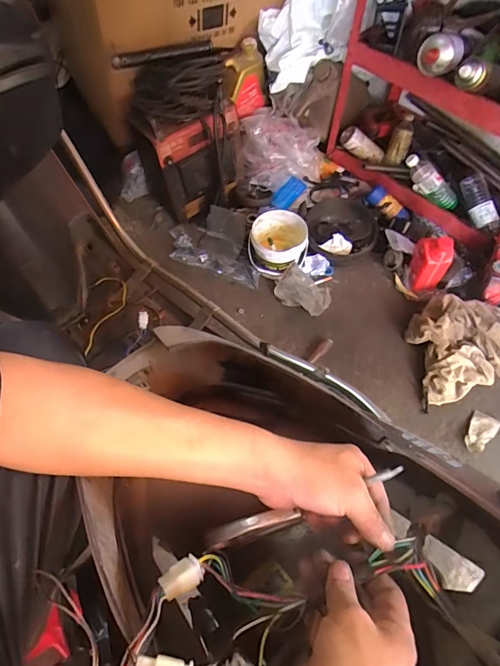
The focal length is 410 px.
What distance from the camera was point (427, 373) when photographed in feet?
3.65

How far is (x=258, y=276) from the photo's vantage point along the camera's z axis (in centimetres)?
130.0

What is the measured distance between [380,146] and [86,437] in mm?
1403

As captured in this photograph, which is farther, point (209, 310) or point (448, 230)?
point (448, 230)

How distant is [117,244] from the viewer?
0.94m

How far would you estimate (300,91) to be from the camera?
1.30 metres

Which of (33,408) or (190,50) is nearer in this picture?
(33,408)

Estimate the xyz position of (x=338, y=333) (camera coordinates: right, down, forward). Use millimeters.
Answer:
(252, 1, 1190)

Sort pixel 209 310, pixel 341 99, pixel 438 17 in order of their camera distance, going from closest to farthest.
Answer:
pixel 209 310
pixel 438 17
pixel 341 99

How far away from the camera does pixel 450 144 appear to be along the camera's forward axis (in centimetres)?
134.5

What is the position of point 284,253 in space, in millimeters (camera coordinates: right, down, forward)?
(96, -222, 1171)

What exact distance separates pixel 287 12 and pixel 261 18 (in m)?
0.08

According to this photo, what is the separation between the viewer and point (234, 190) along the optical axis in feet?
4.71

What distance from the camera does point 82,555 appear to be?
578mm

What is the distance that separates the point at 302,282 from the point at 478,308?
482 mm

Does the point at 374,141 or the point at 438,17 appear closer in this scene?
the point at 438,17

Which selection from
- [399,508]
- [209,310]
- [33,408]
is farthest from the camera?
[209,310]

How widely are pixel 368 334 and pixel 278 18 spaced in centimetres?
93.6

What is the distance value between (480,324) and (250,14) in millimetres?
1060

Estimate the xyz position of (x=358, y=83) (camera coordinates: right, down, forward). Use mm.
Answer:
(384, -890, 1511)

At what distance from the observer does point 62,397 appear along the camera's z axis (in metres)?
0.28

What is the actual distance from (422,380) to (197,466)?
945 mm

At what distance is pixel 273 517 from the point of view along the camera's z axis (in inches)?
14.36
